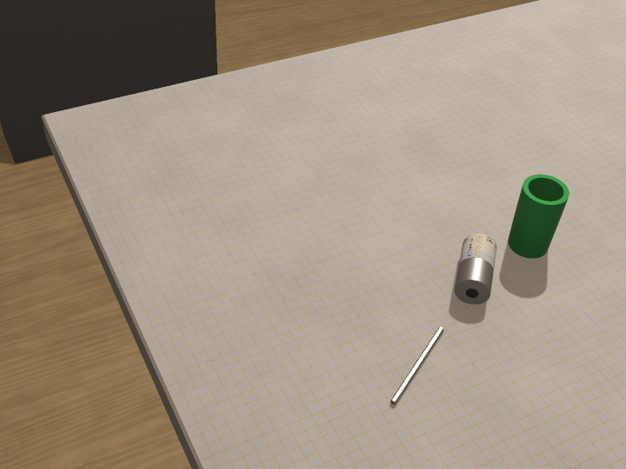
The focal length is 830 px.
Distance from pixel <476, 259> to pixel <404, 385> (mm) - 116 mm
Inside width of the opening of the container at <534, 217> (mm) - 27 mm
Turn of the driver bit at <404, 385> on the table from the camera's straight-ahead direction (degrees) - 29°
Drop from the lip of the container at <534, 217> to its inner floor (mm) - 52 mm
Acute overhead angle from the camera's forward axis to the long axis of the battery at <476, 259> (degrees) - 11°
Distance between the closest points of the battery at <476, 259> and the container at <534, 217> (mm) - 21 mm
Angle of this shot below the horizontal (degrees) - 44°
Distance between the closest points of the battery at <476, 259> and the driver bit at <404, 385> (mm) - 31 mm
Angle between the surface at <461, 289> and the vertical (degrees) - 0°
